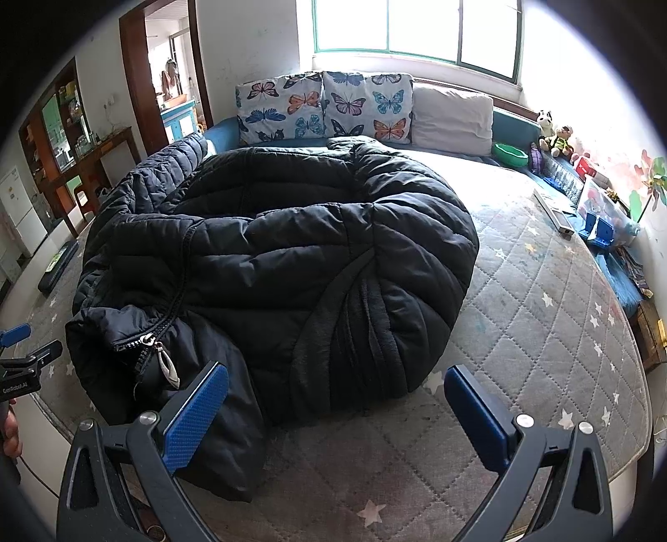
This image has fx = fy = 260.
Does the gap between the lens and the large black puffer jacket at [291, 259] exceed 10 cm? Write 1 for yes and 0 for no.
1

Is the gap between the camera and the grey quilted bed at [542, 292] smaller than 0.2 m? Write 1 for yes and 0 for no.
0

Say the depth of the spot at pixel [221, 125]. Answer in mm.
1463 mm or so.

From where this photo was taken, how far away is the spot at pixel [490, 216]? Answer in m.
Depth: 0.373 m.

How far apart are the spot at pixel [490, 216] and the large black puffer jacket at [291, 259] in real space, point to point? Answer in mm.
roughly 374 mm

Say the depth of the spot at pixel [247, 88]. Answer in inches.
It's roughly 55.9 in from the lens.

